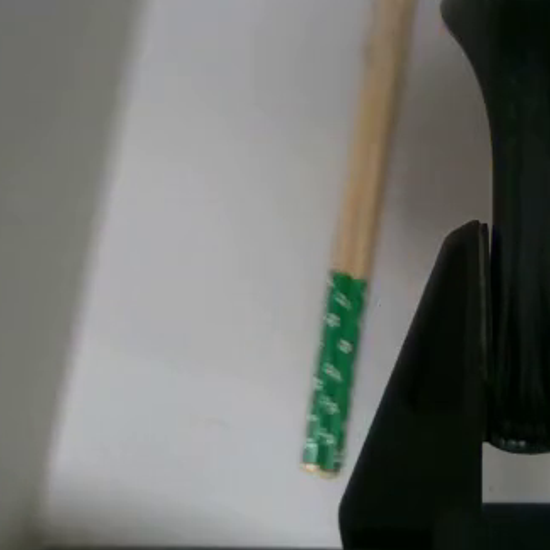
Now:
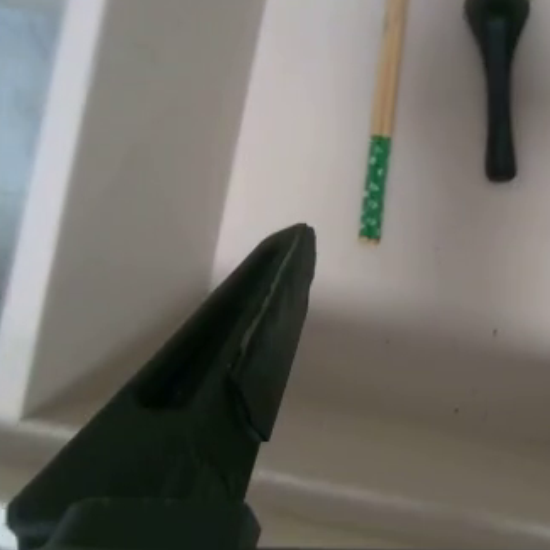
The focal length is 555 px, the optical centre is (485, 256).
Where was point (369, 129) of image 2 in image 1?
[331, 259]
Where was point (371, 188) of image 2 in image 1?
[328, 375]
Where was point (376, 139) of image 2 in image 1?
[341, 281]
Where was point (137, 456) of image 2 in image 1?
on the gripper
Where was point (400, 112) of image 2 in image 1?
[388, 230]
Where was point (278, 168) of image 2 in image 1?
[160, 321]
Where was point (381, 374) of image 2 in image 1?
out of view
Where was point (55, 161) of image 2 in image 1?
out of view
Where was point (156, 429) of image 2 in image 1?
on the gripper
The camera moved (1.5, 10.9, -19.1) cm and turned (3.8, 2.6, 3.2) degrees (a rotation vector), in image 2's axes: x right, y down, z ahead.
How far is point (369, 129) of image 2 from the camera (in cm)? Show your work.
Same point in image 1: (331, 259)
Lens distortion: small
With the camera's turn undone = (331, 259) rotated by (-3.8, -2.6, -3.2) degrees = (304, 306)
Disparity in y = 306 - 129 = 177 px
Pixels from centre = 306 - 256 = 50 px
Depth = (focal length * move down - pixels from centre * move ahead) / disparity = (555 * 10.9 - 50 * (-19.1)) / 177 = (6049.5 - (-955)) / 177 = 7004.5 / 177 = 39.6 cm
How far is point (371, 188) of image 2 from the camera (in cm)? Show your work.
Same point in image 1: (328, 375)
Lens distortion: small
With the camera's turn undone = (328, 375) rotated by (-3.8, -2.6, -3.2) degrees = (306, 426)
Disparity in y = 426 - 188 = 238 px
Pixels from centre = 426 - 256 = 170 px
Depth = (focal length * move down - pixels from centre * move ahead) / disparity = (555 * 10.9 - 170 * (-19.1)) / 238 = (6049.5 - (-3247)) / 238 = 9296.5 / 238 = 39.1 cm
